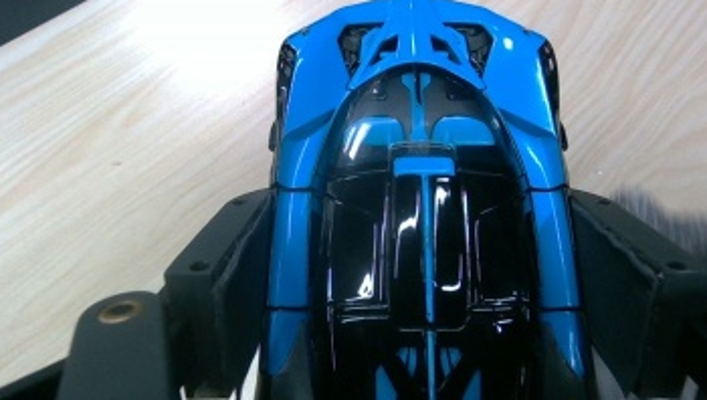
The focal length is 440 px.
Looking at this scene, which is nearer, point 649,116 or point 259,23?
point 649,116

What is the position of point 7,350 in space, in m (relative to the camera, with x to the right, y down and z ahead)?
(-0.154, 0.067, 0.202)

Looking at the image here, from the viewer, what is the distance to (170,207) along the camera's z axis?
22.9 cm

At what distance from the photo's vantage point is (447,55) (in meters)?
0.093

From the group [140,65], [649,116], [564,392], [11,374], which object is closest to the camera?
[564,392]

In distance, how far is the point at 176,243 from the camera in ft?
0.722

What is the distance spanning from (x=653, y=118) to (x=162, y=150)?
0.911 feet

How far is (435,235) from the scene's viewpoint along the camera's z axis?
0.078 m

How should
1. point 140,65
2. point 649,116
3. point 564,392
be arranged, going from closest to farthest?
1. point 564,392
2. point 649,116
3. point 140,65

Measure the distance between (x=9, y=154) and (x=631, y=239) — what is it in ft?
0.977

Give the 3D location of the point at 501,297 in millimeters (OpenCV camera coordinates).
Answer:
(27, 17, 77)

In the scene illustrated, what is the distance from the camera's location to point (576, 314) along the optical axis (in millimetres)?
78

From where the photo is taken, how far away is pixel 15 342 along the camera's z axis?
8.01 inches

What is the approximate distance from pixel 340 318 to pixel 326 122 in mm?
38

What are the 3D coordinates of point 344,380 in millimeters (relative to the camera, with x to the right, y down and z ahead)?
(-1, 32, 77)

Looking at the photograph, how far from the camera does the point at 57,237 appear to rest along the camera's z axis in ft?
0.738

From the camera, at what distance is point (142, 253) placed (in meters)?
0.219

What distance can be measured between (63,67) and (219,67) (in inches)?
3.83

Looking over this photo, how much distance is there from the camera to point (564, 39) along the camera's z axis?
0.882 ft

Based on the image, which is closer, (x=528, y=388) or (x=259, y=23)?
(x=528, y=388)

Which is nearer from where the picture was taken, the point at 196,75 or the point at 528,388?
the point at 528,388

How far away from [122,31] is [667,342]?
0.326m

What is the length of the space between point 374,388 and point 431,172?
1.55 inches
